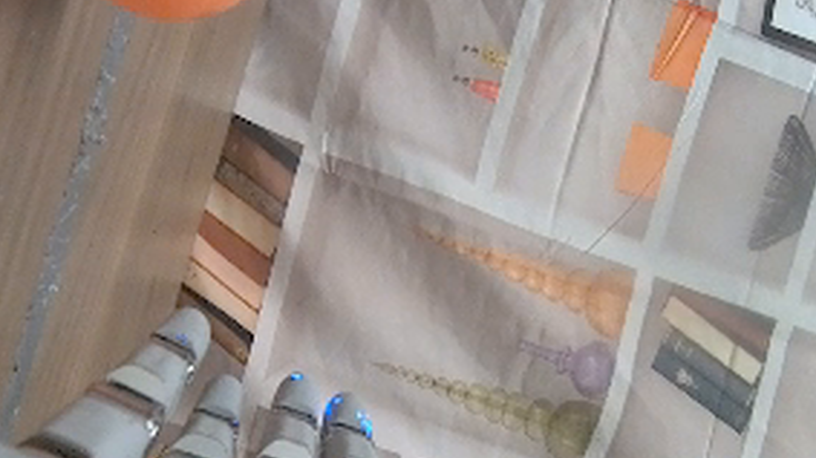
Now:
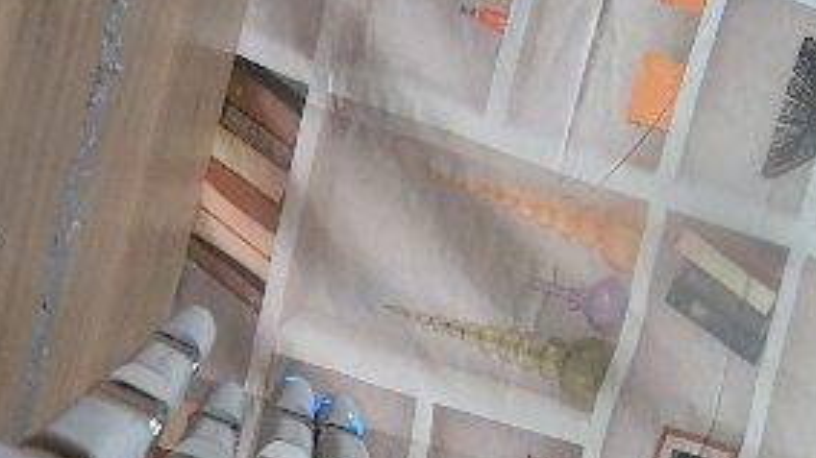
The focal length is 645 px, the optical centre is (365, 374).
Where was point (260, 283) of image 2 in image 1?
[248, 336]
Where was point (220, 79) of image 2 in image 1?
[216, 136]
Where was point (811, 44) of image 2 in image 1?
[796, 122]
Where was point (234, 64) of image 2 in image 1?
[232, 122]
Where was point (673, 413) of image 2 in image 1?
out of view
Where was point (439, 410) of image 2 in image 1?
out of view
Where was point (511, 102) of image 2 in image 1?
[502, 168]
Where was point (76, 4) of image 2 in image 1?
[59, 84]
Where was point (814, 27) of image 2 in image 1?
[798, 106]
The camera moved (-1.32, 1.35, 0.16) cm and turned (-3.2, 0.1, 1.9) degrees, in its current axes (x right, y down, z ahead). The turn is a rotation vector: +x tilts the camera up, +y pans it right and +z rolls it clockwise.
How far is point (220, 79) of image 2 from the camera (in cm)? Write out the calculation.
Same point in image 1: (216, 136)
Lens distortion: small, but non-square pixels can throw off triangulation
Depth by eye ≈ 47.9 cm
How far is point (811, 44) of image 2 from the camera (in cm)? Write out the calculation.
Same point in image 1: (796, 122)
Lens distortion: small, but non-square pixels can throw off triangulation
Depth by eye ≈ 54.8 cm
